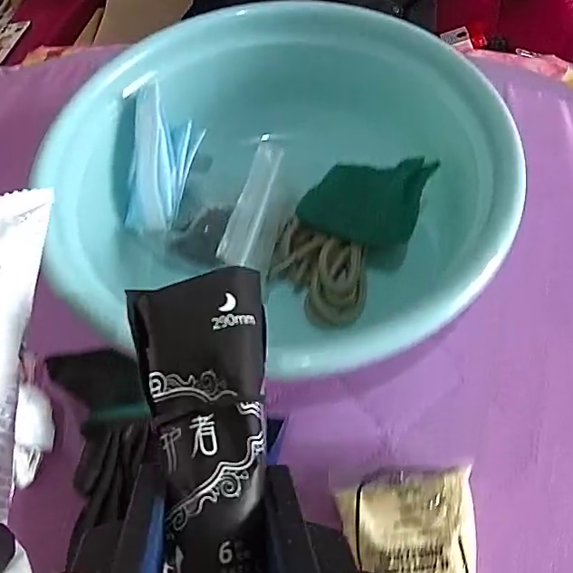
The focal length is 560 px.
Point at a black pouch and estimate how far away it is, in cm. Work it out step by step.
Position in the image: (211, 425)
Opposite edges: (157, 450), (265, 438)
Size in the image = √((265 − 157)² + (450 − 438)²) = 109 px
True size ≈ 2.3 cm
Distance from the camera = focal length × true size / size in the image = 560 × 2.3 / 109 = 11.8 cm
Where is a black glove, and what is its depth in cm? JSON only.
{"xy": [112, 434], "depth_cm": 28.9}
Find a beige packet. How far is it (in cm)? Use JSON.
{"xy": [415, 525], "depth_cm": 25.5}
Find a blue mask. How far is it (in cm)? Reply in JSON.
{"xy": [157, 162], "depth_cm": 33.9}
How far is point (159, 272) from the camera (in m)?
0.36
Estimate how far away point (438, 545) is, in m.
0.25
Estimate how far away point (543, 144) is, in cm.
35.3
